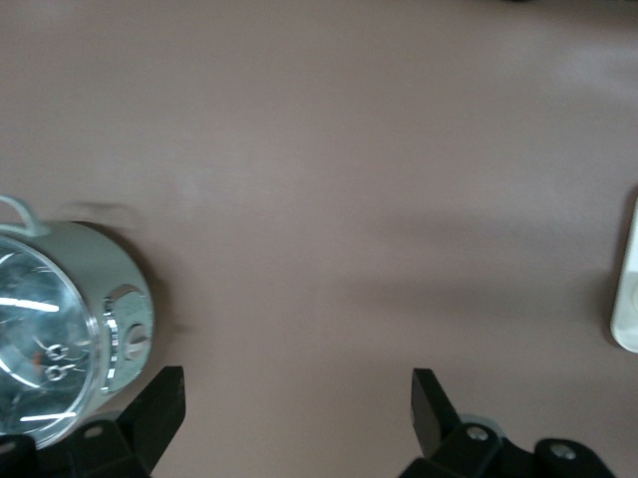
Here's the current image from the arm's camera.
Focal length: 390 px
Estimate how far from the lens the spot at (557,210) is. Tell me briefly.
Answer:
Depth: 49.1 centimetres.
how far is the spot at (130,41) from the spot at (70,393) in real life
Tell me briefly.
Answer:
~44.3 centimetres
I'm wondering how far the spot at (557,210) is from the spot at (388,299). Tell me briefly.
Answer:
Straight line: 24.4 centimetres.
What's the camera's distance to the spot at (488,408)? Tell me briefly.
Answer:
Its depth is about 52.1 centimetres.
Length of the straight line joining the spot at (228,52) and the spot at (488,408)? Tell me briefly.
Answer:
Roughly 58.2 centimetres in a straight line.
Could you estimate how far the spot at (130,41) is from the camera? Tell me briefly.
Answer:
I'd estimate 49.1 centimetres.
Please verify whether the lens is less than 30 centimetres from the spot at (388,299).
Answer:
Nope.
